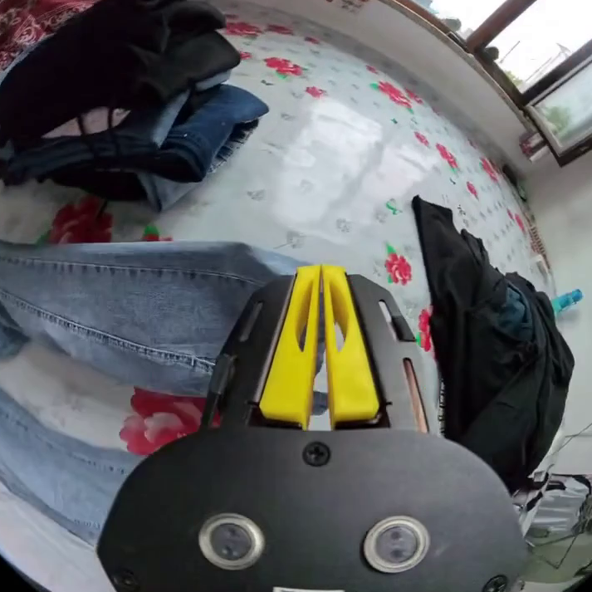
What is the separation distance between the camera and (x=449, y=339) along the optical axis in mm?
495

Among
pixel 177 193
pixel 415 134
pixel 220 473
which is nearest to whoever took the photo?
pixel 220 473

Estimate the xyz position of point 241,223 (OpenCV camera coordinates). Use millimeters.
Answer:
(-101, -130, 407)

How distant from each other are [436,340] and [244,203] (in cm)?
53.2

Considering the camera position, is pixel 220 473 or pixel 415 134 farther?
pixel 415 134

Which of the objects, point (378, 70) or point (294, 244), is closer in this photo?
point (294, 244)

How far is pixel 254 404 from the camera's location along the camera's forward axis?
0.07 metres

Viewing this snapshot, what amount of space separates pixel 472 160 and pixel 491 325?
1002 millimetres

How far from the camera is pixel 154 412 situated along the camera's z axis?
29.8 cm

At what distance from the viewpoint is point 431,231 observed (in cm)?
57.8

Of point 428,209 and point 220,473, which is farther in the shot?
point 428,209

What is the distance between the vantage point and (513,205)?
1027mm

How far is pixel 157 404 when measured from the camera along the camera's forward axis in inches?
11.90

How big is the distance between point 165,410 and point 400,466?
369 millimetres

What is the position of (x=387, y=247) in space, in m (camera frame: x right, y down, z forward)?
(0.214, -0.111, 0.512)

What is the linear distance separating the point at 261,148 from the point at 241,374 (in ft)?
1.72

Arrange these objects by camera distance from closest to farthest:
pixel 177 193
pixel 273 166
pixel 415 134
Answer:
1. pixel 177 193
2. pixel 273 166
3. pixel 415 134

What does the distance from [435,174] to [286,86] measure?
1.972 feet

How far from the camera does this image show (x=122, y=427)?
10.78 inches

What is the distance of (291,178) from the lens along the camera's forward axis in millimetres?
463

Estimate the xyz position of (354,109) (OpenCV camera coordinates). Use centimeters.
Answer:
(19.1, -61.6, 60.3)

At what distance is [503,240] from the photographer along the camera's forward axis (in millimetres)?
801

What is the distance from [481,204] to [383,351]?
1.15m
